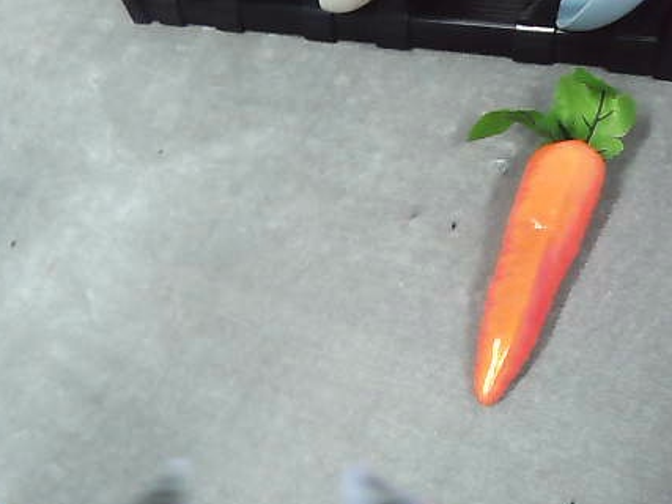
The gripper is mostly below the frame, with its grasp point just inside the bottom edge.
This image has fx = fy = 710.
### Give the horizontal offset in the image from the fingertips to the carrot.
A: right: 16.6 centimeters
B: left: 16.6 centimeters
A: right: 16.6 centimeters

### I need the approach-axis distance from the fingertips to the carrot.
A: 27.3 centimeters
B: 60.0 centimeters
A: 27.3 centimeters

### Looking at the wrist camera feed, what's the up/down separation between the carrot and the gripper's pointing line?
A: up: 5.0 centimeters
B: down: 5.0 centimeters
A: up: 5.0 centimeters

